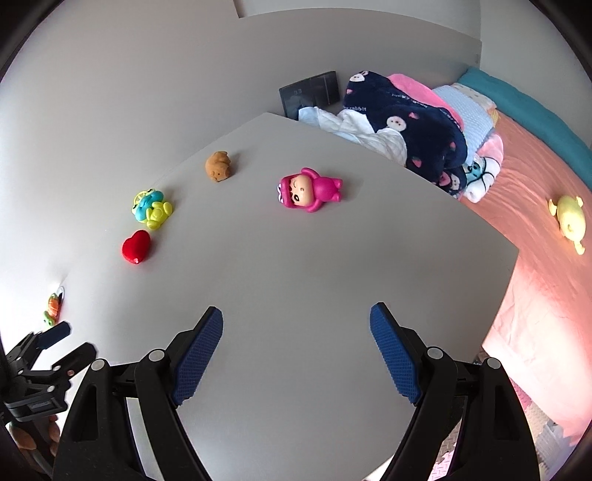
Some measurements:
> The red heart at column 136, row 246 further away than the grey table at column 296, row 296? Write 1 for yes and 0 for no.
1
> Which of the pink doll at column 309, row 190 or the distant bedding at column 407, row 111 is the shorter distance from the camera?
The pink doll
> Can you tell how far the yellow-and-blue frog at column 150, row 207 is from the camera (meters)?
~0.275 meters
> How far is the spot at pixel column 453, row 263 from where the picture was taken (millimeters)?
~182 millimeters
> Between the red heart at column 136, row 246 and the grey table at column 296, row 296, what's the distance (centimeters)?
~21.5 centimeters
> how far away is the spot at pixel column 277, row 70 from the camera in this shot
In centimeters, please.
~35.7 centimeters
